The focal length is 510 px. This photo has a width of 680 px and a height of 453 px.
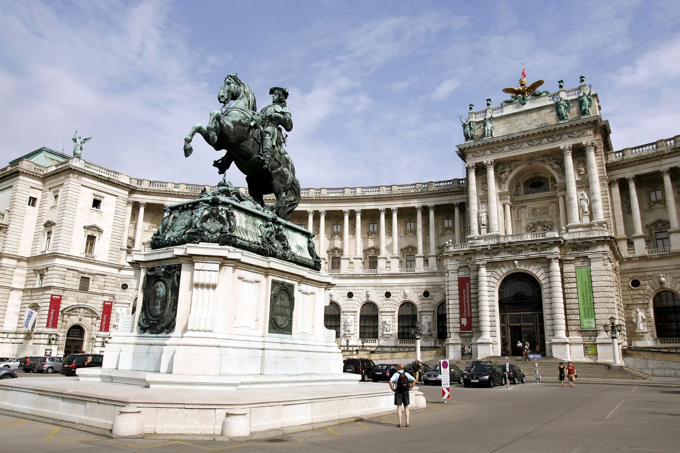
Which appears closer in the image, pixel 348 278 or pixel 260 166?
pixel 260 166

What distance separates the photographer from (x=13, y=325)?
48750mm

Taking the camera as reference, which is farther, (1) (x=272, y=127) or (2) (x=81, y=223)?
(2) (x=81, y=223)

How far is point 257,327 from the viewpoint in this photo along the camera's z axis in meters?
12.3

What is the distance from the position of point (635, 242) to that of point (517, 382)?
24.5 metres

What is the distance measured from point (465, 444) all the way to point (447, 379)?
9.04 meters

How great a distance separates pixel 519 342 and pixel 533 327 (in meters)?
2.01

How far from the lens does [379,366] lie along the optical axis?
108 ft

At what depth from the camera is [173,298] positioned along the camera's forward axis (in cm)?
1166

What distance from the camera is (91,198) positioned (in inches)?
2079

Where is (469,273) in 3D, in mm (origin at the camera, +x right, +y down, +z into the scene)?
(11632, 4205, 46125)

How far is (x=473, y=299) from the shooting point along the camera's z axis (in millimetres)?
45219

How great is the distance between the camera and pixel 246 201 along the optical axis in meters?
13.6

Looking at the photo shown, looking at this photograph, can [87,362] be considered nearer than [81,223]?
Yes

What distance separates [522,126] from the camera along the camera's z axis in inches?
1959

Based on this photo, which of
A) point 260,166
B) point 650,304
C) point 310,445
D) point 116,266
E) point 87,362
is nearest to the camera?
point 310,445

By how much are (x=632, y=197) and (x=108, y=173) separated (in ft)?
174

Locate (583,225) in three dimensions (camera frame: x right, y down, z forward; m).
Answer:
(20.47, -0.10, 43.34)

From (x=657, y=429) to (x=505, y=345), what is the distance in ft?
108

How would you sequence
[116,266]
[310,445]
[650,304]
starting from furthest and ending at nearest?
[116,266], [650,304], [310,445]

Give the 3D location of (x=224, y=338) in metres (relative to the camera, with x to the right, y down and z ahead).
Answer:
(-2.52, 2.45, 11.20)

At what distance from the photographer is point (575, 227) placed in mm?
43562

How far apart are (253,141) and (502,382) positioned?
23109 millimetres
